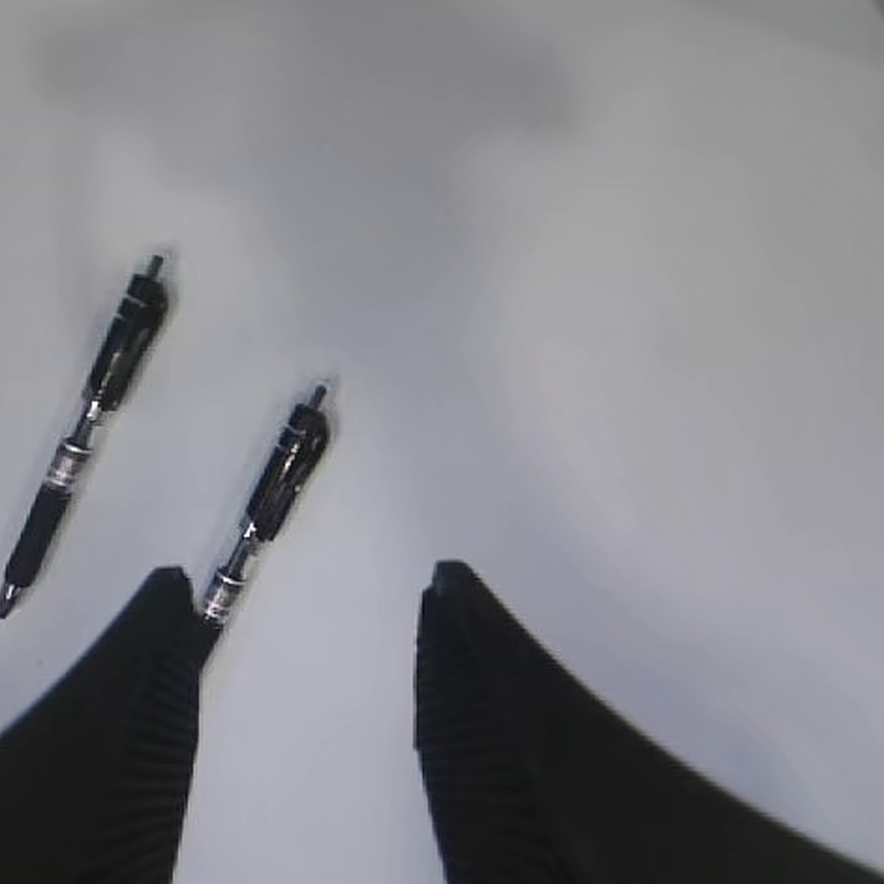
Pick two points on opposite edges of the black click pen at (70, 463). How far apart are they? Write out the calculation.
Physical size ≈ 14.4 cm
Edges: (1, 615), (162, 266)
Size in pixels = sqrt((162 - 1)^2 + (615 - 266)^2) = 384 px
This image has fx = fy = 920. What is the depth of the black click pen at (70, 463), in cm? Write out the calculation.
Distance from the camera = focal length * physical size / size in pixels = 920 * 14.4 / 384 = 34.5 cm
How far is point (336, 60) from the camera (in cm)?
30.8
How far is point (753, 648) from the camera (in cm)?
29.5
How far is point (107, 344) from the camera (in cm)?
32.6
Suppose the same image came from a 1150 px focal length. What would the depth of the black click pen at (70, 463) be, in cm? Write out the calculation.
Distance from the camera = focal length * physical size / size in pixels = 1150 * 14.4 / 384 = 43.1 cm
